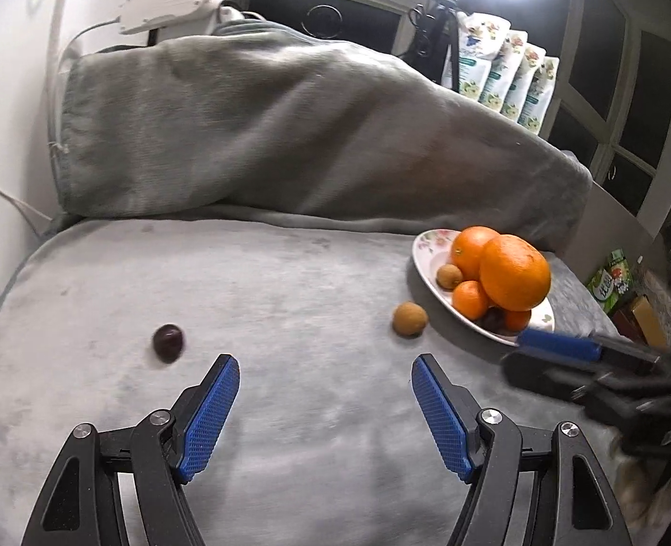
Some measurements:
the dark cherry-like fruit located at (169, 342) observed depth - 0.163 m
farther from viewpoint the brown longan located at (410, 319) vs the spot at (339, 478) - the brown longan located at (410, 319)
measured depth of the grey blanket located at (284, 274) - 0.257 m
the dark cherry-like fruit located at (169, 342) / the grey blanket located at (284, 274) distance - 0.121 m
